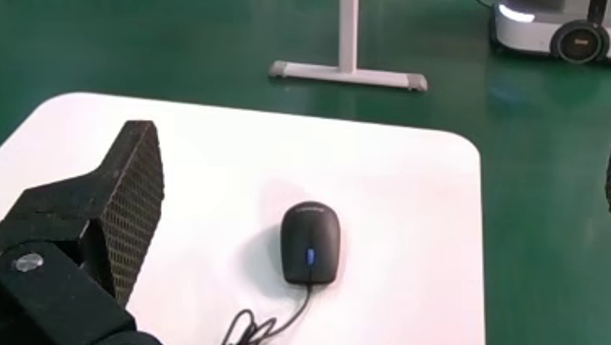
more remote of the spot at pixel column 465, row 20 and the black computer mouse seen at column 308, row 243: the spot at pixel column 465, row 20
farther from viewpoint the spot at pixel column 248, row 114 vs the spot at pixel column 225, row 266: the spot at pixel column 248, row 114
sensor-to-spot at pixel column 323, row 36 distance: 2.66 m
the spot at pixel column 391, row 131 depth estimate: 0.91 m
